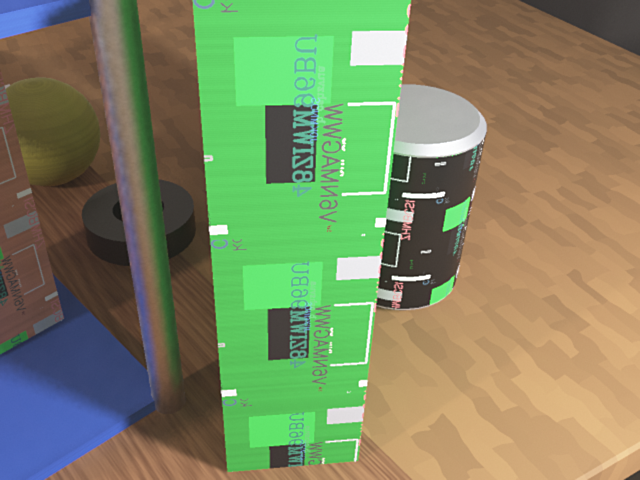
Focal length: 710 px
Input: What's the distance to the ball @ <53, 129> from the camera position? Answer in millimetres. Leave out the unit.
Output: 453
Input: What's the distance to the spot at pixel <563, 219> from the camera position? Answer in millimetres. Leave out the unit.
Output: 489
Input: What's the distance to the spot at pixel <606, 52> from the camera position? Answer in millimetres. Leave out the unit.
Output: 725
